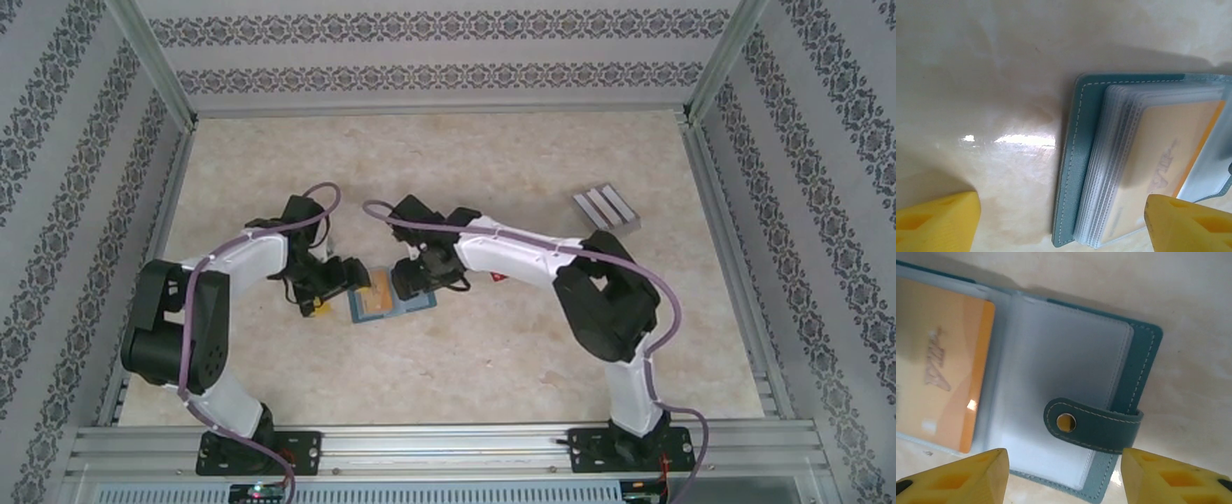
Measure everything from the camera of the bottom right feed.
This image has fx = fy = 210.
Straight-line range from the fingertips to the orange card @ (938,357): 8.3 cm.
